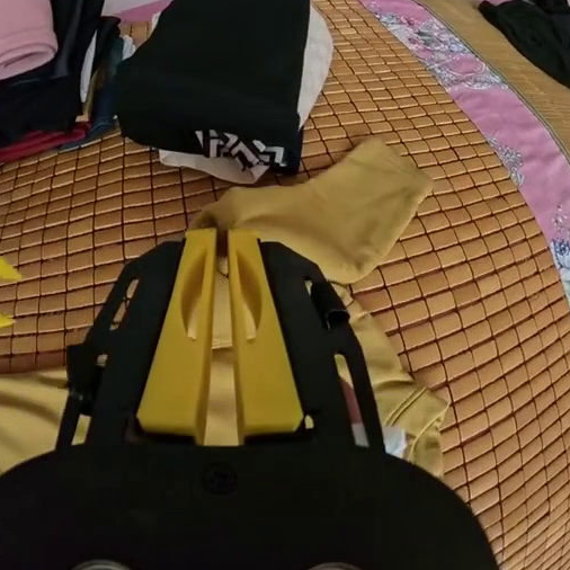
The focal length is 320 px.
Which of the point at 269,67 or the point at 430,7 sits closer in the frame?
the point at 269,67

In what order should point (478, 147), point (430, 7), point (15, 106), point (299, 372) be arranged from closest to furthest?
point (299, 372)
point (15, 106)
point (478, 147)
point (430, 7)

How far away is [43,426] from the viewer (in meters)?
0.254

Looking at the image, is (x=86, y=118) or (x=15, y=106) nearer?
(x=15, y=106)

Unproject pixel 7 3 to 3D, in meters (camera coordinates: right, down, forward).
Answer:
(-0.266, -0.273, 0.144)

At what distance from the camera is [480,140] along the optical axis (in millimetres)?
431

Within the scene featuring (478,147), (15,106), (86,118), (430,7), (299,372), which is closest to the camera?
(299,372)

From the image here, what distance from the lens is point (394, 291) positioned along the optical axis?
0.342 m

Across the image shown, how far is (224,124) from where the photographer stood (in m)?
0.284

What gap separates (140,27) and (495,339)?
80.4 centimetres

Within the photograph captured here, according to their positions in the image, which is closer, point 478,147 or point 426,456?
point 426,456

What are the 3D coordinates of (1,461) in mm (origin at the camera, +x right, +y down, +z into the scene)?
(-295, 217, 233)

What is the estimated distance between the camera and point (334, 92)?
43.3cm

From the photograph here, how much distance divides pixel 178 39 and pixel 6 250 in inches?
13.77

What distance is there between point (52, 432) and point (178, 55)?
1.375ft

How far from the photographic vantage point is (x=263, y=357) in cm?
7.5

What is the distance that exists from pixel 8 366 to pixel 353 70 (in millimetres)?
669

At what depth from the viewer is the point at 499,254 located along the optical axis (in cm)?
37.1

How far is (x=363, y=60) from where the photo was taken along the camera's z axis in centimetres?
47.1

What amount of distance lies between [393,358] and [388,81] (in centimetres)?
43.8

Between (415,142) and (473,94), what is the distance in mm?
233

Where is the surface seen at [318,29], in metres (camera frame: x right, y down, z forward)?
(0.062, -0.339, 0.342)

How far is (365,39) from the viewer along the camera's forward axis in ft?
1.630
